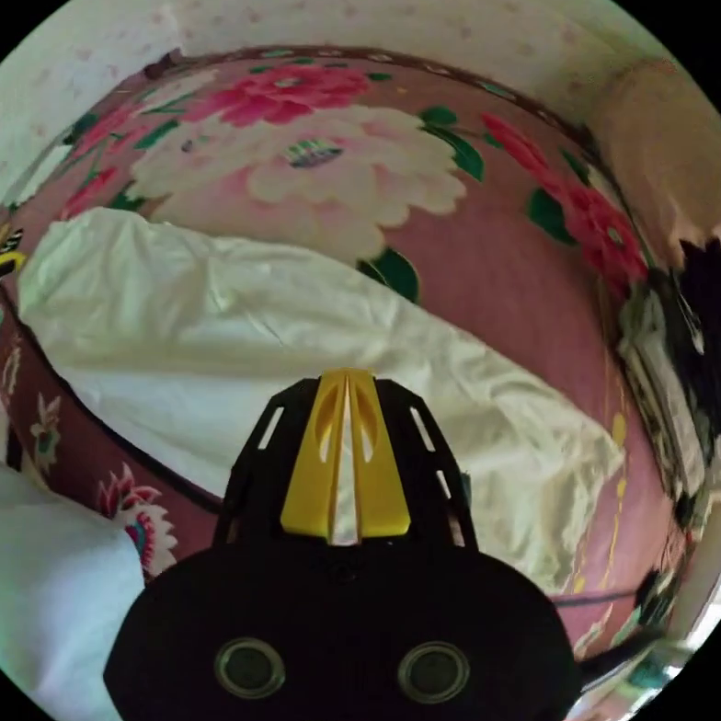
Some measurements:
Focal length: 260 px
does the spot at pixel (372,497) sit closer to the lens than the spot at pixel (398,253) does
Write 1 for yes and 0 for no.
1
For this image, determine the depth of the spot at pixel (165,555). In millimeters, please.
about 218 millimeters
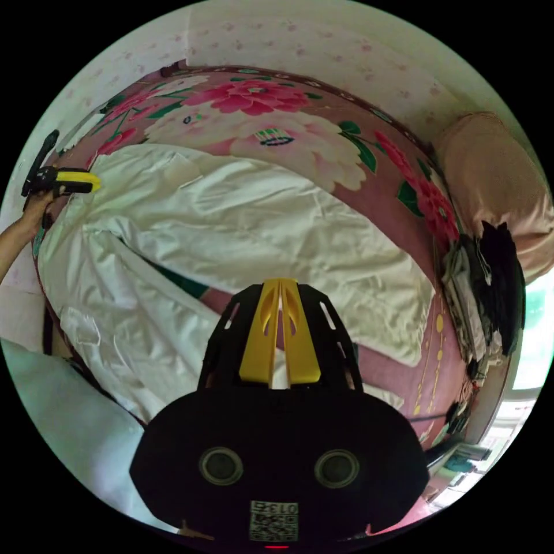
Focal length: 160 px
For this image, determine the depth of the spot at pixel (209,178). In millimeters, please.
about 282 millimeters
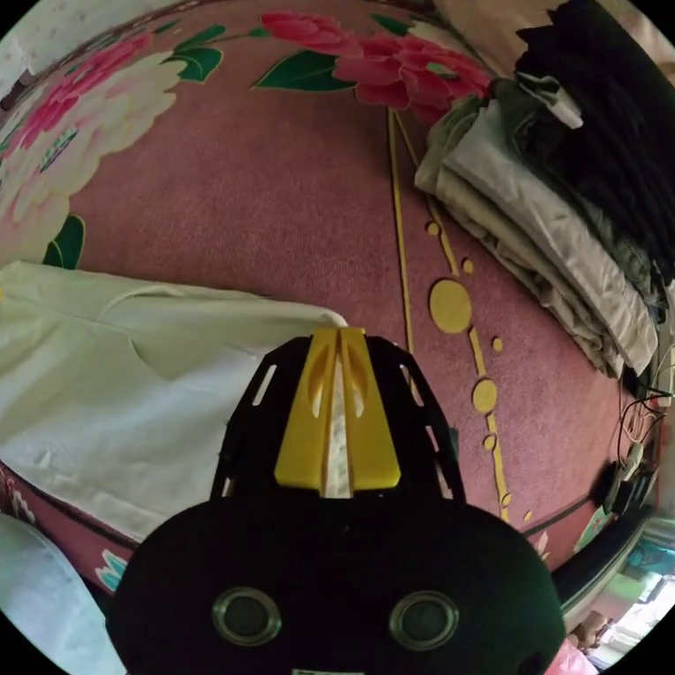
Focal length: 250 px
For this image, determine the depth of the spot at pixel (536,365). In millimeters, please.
about 255 millimeters
